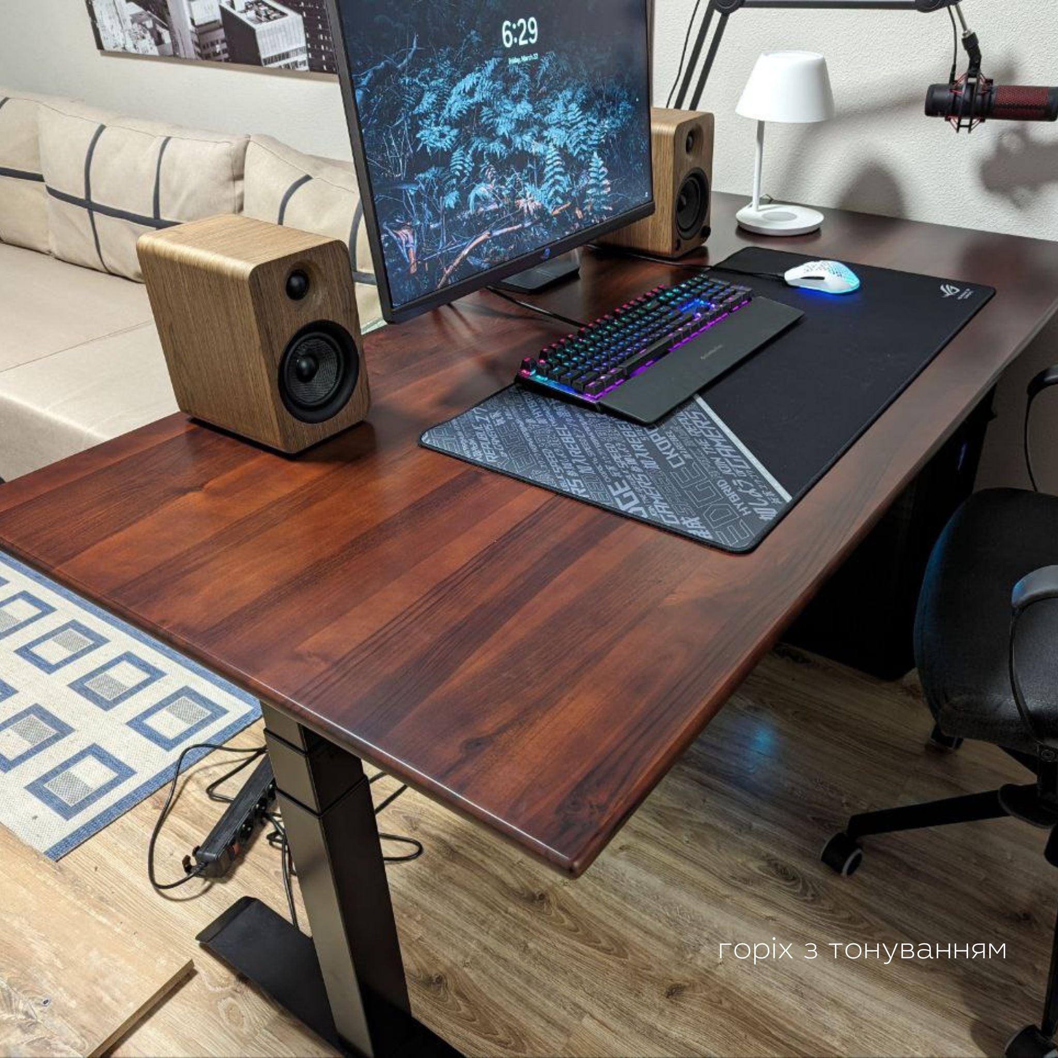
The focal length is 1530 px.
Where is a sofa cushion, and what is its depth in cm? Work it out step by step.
Pixel: (128, 181)
Edges: (48, 189), (243, 170)
Size in pixels = √((243 - 48)² + (189 - 170)²) = 196 px
Actual size ≈ 44.2 cm
Distance from the camera = focal length · actual size / size in pixels = 1530 · 44.2 / 196 = 345.0 cm
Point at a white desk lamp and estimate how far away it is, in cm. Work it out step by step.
Pixel: (787, 105)
Edges: (773, 234), (791, 52)
Size in pixels = √((791 - 773)² + (234 - 52)²) = 183 px
Actual size ≈ 28.8 cm
Distance from the camera = focal length · actual size / size in pixels = 1530 · 28.8 / 183 = 240.8 cm
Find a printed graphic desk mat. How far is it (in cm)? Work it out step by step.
Pixel: (738, 414)
Edges: (430, 448), (993, 291)
Size in pixels = √((993 - 430)² + (448 - 291)²) = 584 px
Actual size ≈ 74.0 cm
Distance from the camera = focal length · actual size / size in pixels = 1530 · 74.0 / 584 = 193.9 cm
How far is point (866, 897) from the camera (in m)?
2.292
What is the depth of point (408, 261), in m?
1.965
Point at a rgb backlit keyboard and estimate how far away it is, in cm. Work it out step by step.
Pixel: (633, 338)
Edges: (523, 380), (747, 287)
Size in pixels = √((747 - 523)² + (380 - 287)²) = 243 px
Actual size ≈ 33.2 cm
Distance from the camera = focal length · actual size / size in pixels = 1530 · 33.2 / 243 = 209.0 cm
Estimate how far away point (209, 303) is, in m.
1.859
